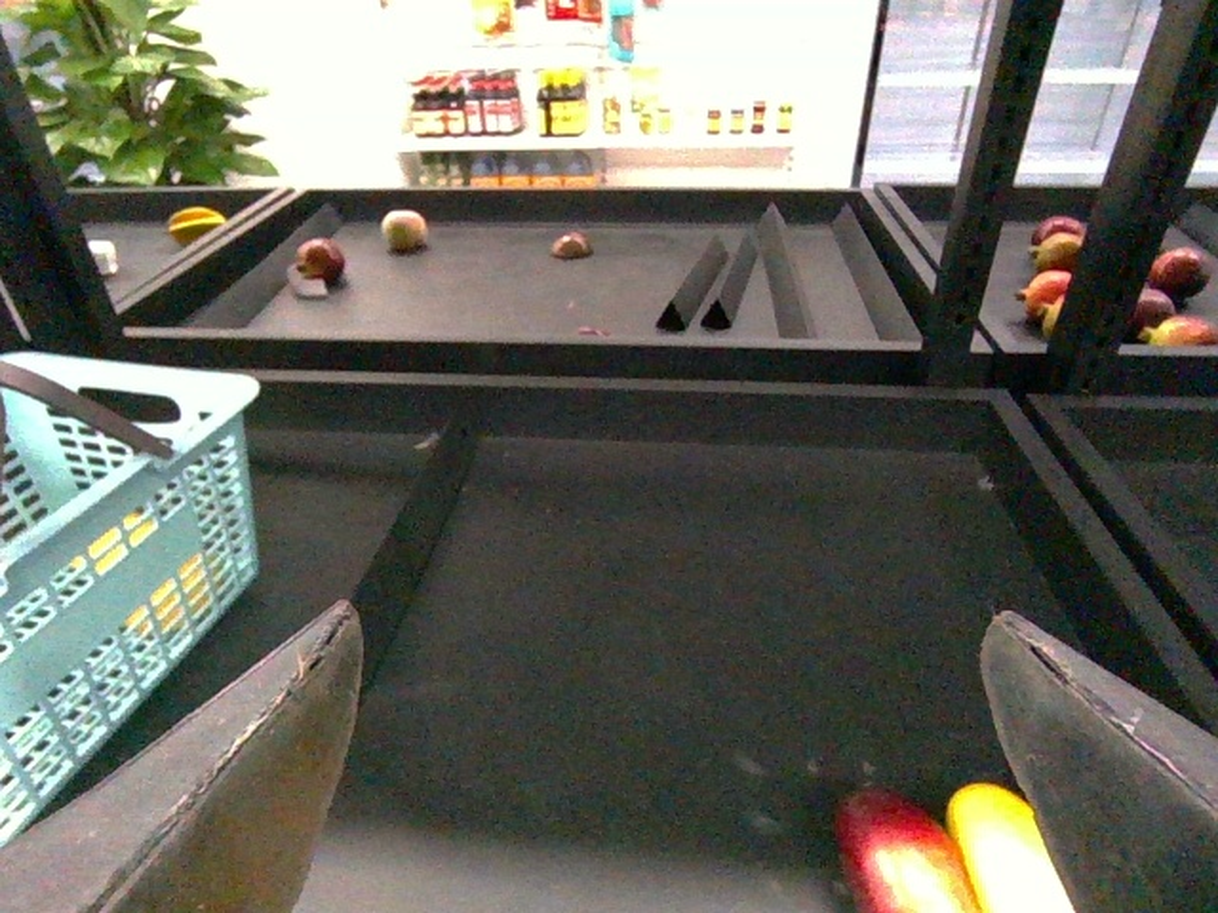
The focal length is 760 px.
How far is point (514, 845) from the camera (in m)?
0.484
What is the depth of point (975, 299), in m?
0.800
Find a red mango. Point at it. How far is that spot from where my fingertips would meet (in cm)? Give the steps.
Where the fingertips would meet: at (669, 635), depth ≈ 10.0 cm
Red mango: at (895, 849), depth ≈ 42.8 cm
Ahead = object depth - fingertip depth = 42.8 - 10.0 = 32.8 cm
Right of the fingertips ≈ 15.5 cm
Down from the fingertips ≈ 19.6 cm
Total distance = sqrt(ahead^2 + right^2 + down^2) = sqrt(32.8^2 + 15.5^2 + 19.6^2) = 41.2 cm
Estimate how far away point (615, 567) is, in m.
0.706
